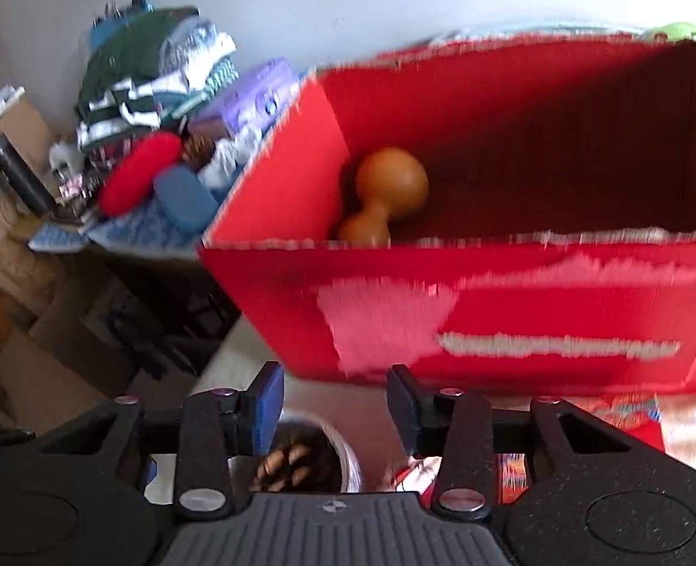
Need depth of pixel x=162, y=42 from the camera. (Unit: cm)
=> 57.6
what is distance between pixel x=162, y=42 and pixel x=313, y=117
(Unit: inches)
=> 18.2
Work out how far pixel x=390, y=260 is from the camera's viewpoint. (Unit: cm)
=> 17.2
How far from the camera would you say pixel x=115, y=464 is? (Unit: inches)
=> 2.4
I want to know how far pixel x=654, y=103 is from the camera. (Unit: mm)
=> 233
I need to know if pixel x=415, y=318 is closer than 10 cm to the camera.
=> No
